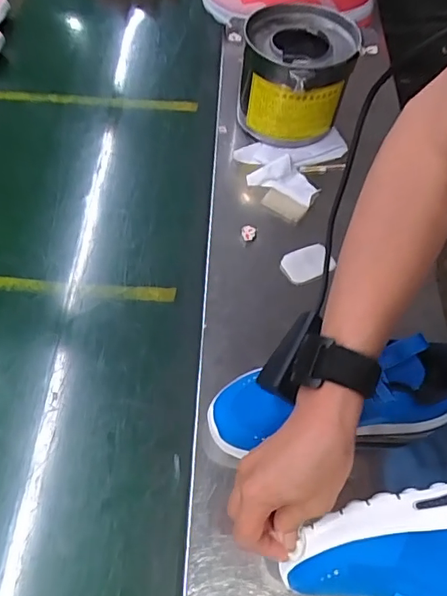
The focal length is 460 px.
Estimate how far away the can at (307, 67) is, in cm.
62.5
